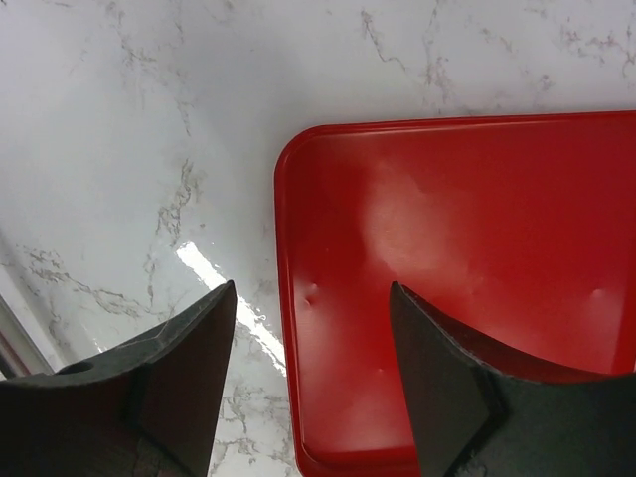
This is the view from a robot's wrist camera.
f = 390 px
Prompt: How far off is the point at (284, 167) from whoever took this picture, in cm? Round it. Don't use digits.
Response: seventeen centimetres

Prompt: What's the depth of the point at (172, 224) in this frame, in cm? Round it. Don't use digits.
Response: eighteen centimetres

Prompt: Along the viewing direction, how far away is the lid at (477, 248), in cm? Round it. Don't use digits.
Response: eighteen centimetres

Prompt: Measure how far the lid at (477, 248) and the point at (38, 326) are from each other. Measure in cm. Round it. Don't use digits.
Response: twenty-one centimetres

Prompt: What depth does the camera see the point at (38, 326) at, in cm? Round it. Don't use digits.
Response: nineteen centimetres

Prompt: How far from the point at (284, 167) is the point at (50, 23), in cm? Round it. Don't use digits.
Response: eleven centimetres

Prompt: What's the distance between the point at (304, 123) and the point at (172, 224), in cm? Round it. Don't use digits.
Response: seven centimetres

